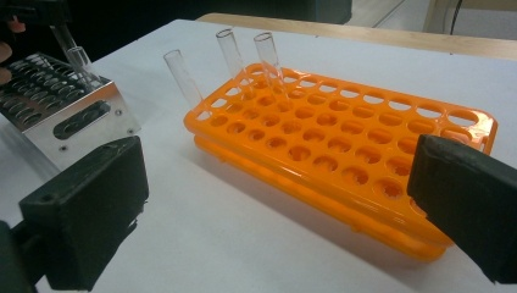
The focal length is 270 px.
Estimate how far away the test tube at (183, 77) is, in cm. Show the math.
True span ≈ 5.4 cm
Endpoints: (170, 51), (197, 105)
Span in pixels = √((197 - 170)² + (105 - 51)²) = 60 px
Depth = focal length · true span / span in pixels = 270 · 5.4 / 60 = 24.3 cm
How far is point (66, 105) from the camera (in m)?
0.28
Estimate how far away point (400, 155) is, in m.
0.19
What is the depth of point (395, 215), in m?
0.16
